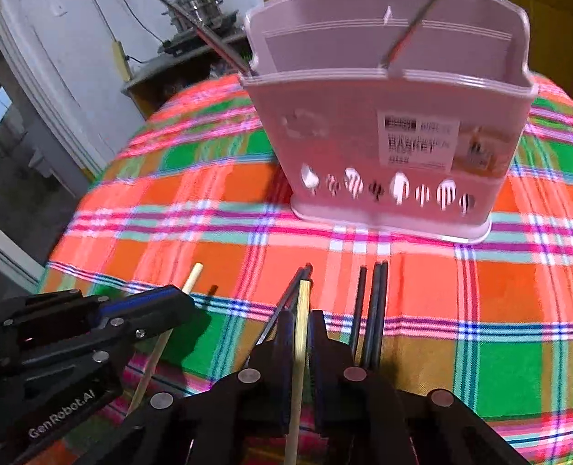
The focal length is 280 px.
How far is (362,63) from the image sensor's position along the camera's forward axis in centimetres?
13.4

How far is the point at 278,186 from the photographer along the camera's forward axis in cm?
23.0

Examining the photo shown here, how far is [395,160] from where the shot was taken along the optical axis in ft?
0.448

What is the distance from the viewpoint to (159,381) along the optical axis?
15.7 cm

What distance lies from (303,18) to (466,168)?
0.147 meters

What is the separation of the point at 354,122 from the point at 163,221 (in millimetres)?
196

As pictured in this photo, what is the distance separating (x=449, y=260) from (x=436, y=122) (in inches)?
3.42

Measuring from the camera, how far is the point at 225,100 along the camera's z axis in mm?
375

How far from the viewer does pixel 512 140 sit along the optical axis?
9.3 centimetres

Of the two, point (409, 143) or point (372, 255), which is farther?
point (372, 255)

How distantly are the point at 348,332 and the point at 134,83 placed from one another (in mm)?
1463

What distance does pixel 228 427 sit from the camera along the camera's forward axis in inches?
2.20

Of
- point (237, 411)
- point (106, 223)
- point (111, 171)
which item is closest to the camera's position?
point (237, 411)

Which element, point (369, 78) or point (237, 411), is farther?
point (369, 78)

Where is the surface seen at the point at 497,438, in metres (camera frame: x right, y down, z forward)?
(0.052, 0.050, 0.040)

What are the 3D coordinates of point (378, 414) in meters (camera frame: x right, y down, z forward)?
(0.023, 0.046, 0.058)

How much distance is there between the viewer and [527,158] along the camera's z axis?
0.173 metres

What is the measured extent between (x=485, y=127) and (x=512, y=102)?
0.062 ft

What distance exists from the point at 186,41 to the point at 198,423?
1357mm

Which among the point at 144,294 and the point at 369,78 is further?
the point at 144,294

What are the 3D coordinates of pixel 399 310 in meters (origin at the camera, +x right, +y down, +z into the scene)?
(0.063, 0.043, 0.144)

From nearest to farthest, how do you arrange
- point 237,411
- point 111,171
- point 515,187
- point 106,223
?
point 237,411 → point 515,187 → point 106,223 → point 111,171

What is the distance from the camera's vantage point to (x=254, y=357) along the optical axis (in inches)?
3.43
